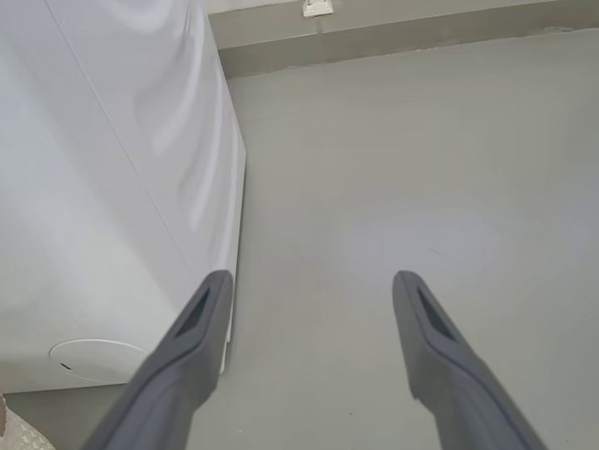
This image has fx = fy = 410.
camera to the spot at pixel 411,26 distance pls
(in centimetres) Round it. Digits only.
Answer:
89
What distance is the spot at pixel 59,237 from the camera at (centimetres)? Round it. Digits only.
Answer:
27
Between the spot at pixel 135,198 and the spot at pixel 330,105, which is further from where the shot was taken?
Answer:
spot at pixel 330,105
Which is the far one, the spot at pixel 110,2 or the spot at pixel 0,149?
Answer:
spot at pixel 110,2
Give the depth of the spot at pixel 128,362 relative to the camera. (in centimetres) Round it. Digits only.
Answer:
40
